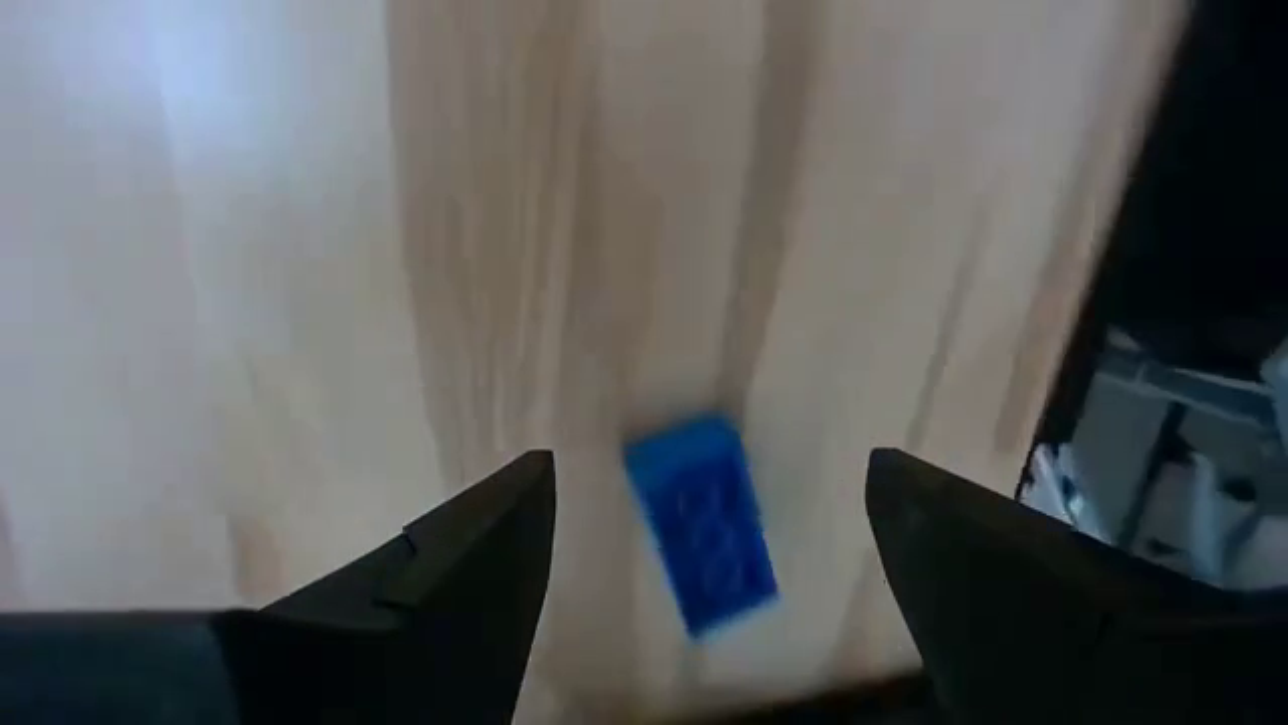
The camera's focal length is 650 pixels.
breadth of the blue block seen at (701, 526) (m)	0.034
real length of the blue block seen at (701, 526) (m)	0.068
distance camera to the blue block seen at (701, 526) (m)	0.201
